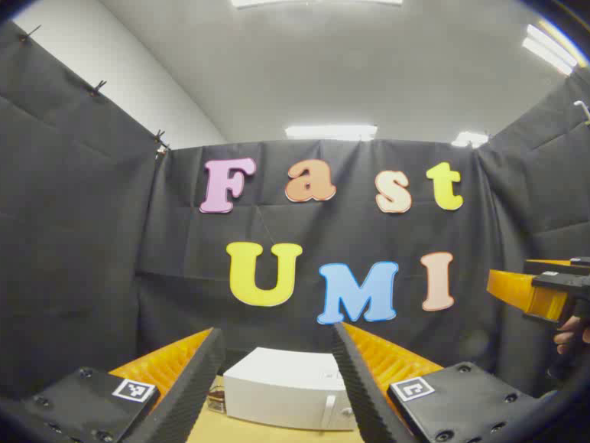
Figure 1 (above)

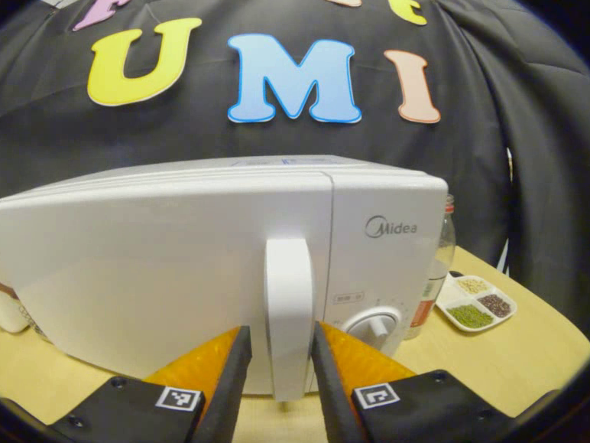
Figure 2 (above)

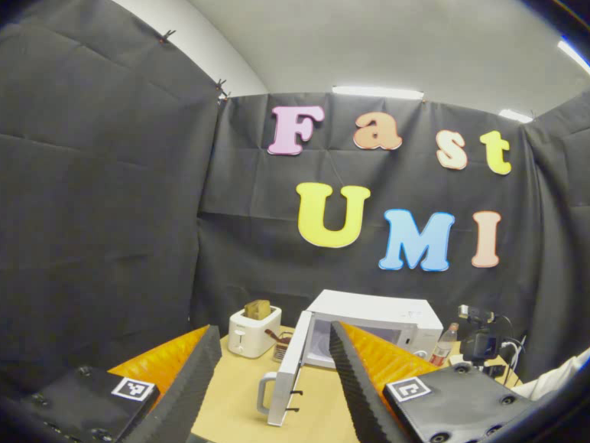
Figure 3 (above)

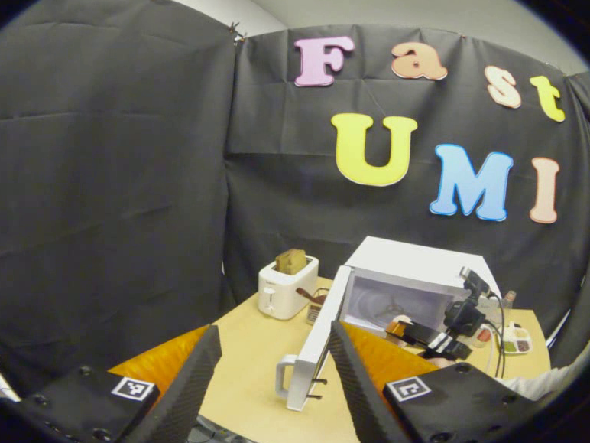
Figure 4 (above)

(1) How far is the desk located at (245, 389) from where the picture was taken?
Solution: 42 cm
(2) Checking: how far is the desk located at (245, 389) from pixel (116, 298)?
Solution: 57 cm
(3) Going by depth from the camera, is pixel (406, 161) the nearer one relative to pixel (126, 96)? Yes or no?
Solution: no
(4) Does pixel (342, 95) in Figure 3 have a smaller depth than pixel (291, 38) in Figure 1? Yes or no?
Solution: yes
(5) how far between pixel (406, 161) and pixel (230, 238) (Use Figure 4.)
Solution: 87 cm
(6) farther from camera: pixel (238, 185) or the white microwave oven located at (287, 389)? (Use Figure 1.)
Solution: pixel (238, 185)
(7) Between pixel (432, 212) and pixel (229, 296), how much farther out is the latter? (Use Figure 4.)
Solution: 33 cm
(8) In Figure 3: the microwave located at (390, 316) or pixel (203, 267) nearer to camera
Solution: the microwave located at (390, 316)
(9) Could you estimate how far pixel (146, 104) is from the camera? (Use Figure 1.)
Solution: 162 cm
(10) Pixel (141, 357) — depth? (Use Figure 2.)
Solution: 14 cm
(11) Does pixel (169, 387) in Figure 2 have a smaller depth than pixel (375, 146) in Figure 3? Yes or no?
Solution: yes
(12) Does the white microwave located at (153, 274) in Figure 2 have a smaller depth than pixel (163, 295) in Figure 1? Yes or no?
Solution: yes
